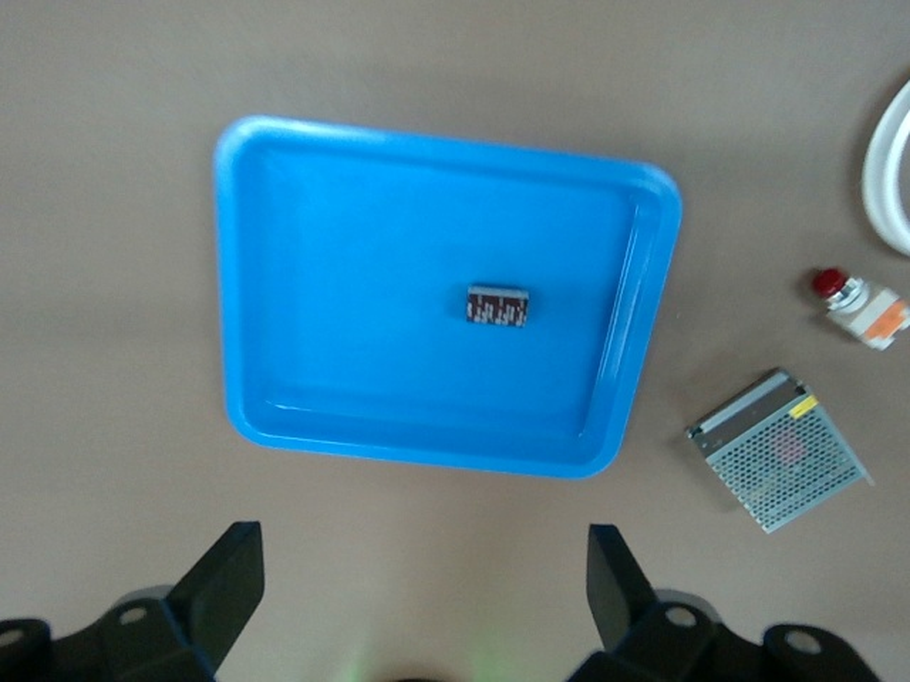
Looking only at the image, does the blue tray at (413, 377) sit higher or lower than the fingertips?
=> higher
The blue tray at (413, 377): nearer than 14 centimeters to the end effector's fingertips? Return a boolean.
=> false
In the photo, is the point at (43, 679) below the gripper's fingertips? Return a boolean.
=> true
